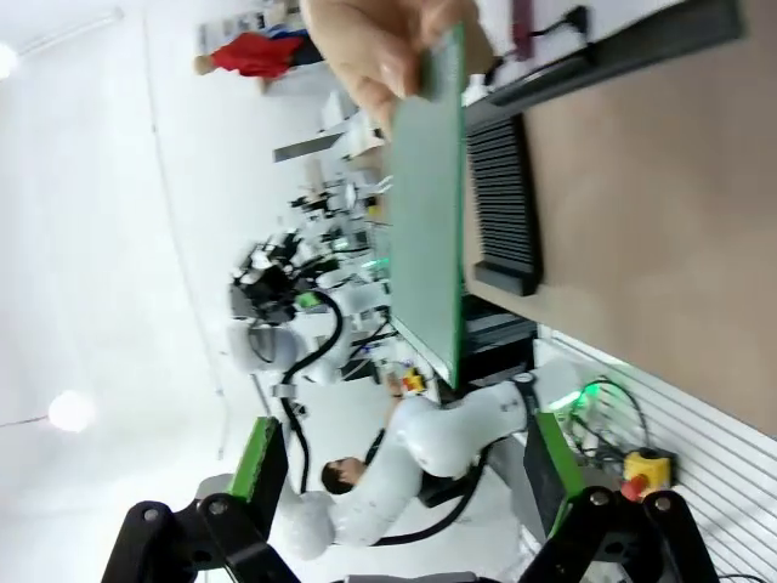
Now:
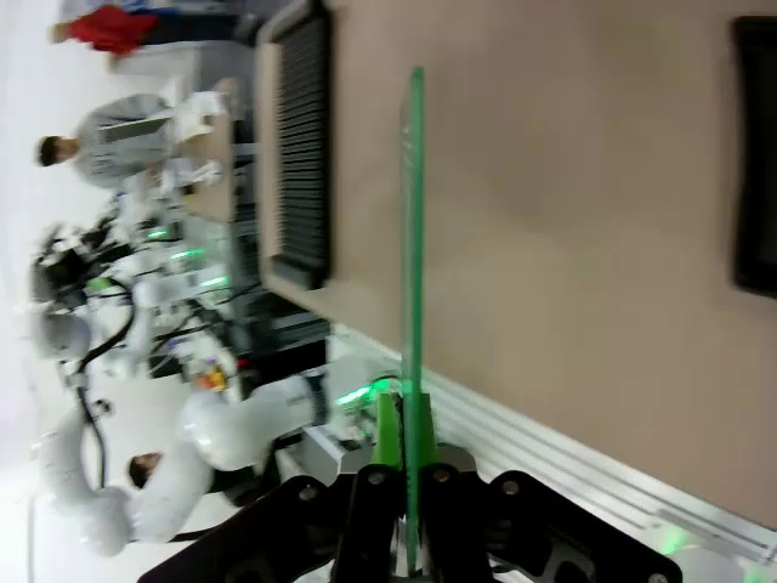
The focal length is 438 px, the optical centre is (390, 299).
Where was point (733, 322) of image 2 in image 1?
out of view
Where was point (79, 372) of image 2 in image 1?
[284, 383]
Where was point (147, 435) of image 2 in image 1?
[342, 439]
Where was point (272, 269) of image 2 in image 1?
[477, 275]
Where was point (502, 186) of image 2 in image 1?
[716, 183]
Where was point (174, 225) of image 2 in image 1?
[356, 235]
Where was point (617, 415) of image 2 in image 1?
out of view
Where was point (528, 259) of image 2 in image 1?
[749, 258]
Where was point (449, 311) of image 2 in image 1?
[671, 314]
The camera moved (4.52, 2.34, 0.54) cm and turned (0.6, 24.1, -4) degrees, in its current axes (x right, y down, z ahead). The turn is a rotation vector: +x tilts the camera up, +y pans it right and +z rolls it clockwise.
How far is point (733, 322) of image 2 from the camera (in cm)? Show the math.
In image 1: out of view, so can't triangulate
Depth by eye: about 25.7 cm
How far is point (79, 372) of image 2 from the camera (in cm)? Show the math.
In image 1: (284, 383)
Lens distortion: too large to triangulate
Depth by eye: about 73.3 cm
